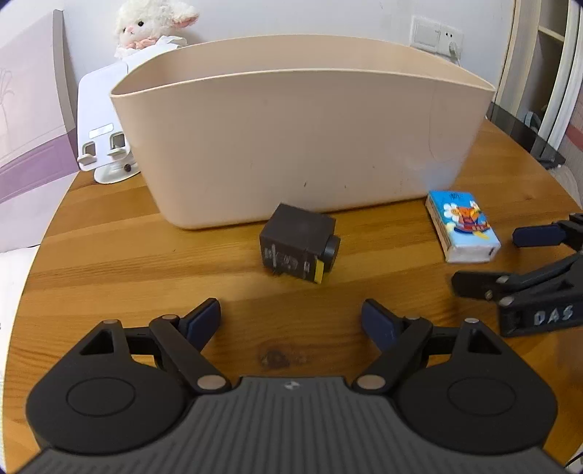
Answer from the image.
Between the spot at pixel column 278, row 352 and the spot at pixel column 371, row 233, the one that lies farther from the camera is the spot at pixel column 371, row 233.
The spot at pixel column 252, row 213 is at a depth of 19.4 centimeters.
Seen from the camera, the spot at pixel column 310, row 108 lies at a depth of 13.3 centimeters.
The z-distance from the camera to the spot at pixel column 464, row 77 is 18.9 centimeters.
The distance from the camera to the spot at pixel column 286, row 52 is 26.8 centimeters.
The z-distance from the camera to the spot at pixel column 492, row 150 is 32.4 centimeters.
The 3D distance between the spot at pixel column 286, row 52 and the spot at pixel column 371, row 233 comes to 23.4 centimeters.
